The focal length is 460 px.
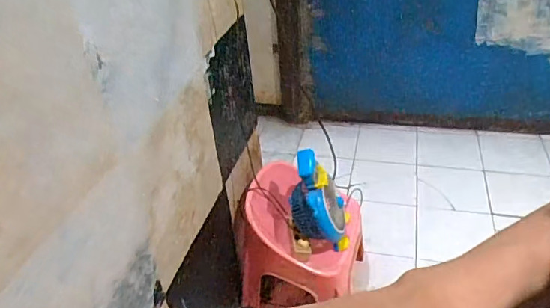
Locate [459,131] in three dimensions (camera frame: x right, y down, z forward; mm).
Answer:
(933, -115, 2317)

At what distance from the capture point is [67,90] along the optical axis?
0.680 m

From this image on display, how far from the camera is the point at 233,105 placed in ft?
4.248

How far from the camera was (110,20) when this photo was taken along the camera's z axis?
0.752 metres

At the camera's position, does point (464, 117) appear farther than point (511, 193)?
Yes

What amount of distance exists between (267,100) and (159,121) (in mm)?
1780

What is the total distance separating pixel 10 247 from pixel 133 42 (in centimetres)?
38.9

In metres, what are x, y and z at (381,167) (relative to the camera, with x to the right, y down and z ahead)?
(0.483, 0.063, 2.088)

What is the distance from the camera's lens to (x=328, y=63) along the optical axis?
87.24 inches

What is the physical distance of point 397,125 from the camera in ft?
7.760

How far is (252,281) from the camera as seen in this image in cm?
148.2

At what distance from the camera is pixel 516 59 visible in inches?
81.82

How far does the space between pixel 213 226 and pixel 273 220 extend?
183 millimetres

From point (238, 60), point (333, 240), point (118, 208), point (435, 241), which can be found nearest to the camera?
point (118, 208)

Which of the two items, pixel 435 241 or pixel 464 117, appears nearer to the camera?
pixel 435 241

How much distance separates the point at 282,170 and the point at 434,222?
2.345 ft

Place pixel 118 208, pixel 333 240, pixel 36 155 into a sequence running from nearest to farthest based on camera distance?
pixel 36 155 < pixel 118 208 < pixel 333 240

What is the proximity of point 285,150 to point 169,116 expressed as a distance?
4.501ft

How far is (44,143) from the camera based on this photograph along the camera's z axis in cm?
65.7

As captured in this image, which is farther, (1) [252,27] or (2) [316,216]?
(1) [252,27]

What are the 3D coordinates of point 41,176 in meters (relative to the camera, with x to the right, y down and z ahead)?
(-0.336, 0.033, 0.660)

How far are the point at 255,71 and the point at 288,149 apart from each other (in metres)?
0.521

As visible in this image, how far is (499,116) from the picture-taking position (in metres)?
2.244
